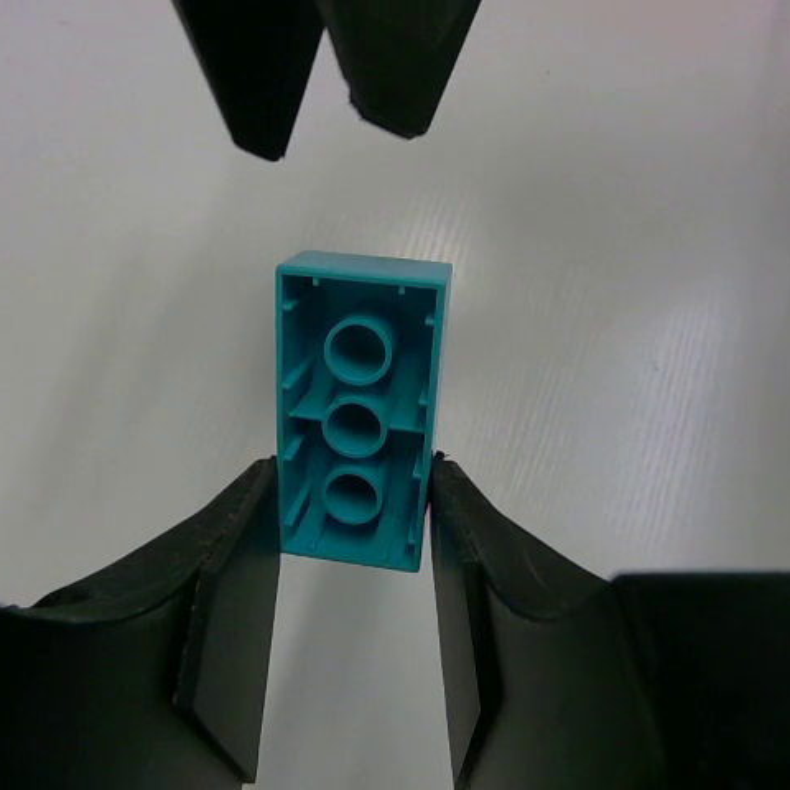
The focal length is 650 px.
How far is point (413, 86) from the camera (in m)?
0.098
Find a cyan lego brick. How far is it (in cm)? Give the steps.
Position in the image: (357, 316)
Opposite edges: (277, 402), (435, 418)
Size in the image = √((435 − 277)² + (418 − 402)²) = 159 px
Real size ≈ 3.1 cm
Distance = focal length × real size ÷ size in the image = 650 × 3.1 ÷ 159 = 12.7 cm
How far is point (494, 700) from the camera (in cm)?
6.3
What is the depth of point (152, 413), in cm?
35.9
